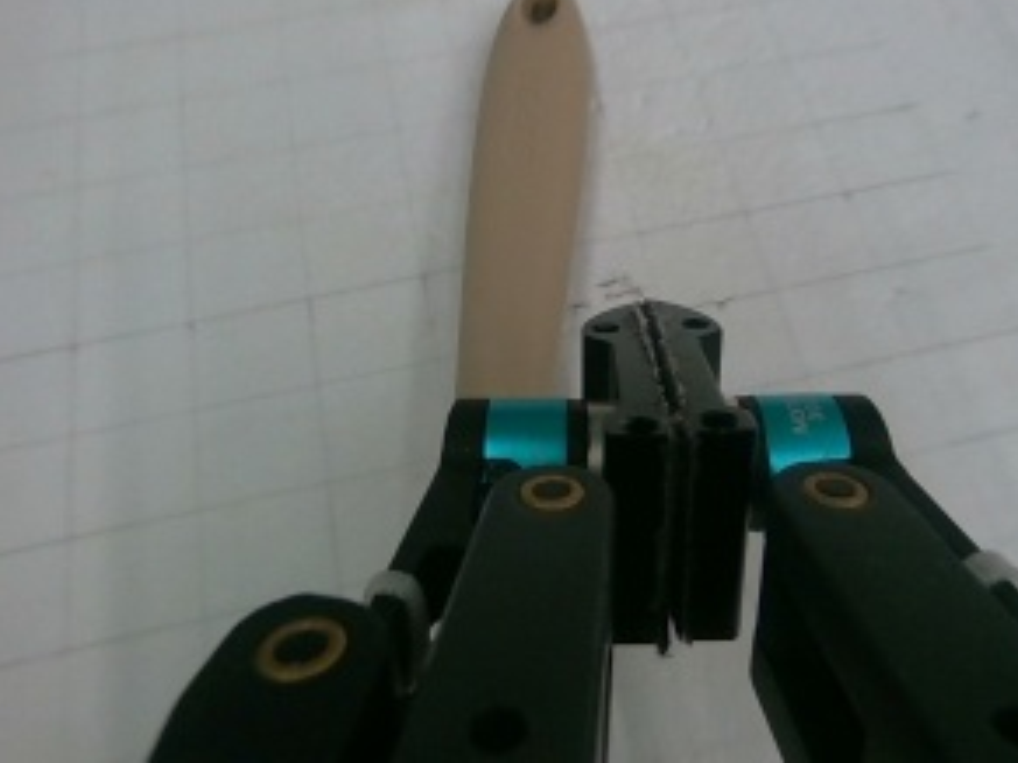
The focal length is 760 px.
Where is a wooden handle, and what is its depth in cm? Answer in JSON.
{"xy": [536, 75], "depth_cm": 16.7}
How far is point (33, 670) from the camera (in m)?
0.130
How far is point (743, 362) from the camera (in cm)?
15.3
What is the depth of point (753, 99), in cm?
17.8
